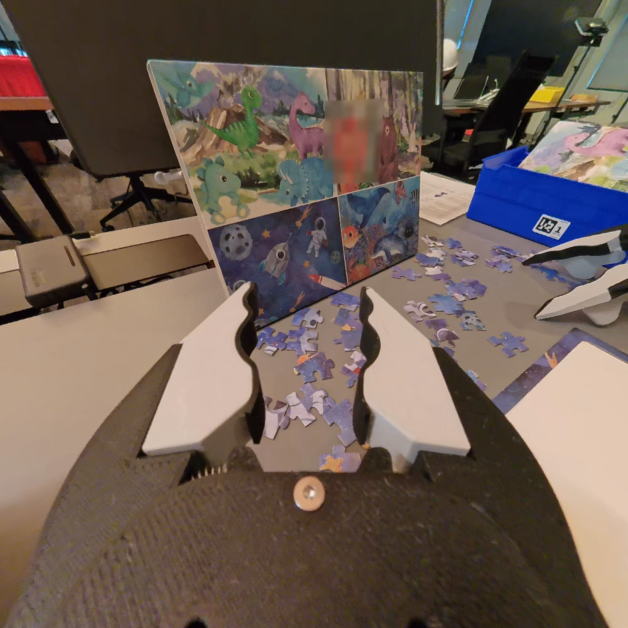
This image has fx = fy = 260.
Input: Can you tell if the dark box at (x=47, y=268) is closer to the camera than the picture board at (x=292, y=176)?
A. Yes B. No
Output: B. No
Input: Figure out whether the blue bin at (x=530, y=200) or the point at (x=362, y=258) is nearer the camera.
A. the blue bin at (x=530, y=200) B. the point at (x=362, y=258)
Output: B. the point at (x=362, y=258)
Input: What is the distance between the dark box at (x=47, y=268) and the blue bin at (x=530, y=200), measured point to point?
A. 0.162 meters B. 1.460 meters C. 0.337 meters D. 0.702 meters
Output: D. 0.702 meters
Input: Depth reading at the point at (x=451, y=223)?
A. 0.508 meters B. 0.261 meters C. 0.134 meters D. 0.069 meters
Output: A. 0.508 meters
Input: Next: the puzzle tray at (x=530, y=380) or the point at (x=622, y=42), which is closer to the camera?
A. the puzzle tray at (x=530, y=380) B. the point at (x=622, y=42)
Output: A. the puzzle tray at (x=530, y=380)
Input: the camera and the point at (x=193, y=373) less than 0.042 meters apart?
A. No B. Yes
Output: A. No
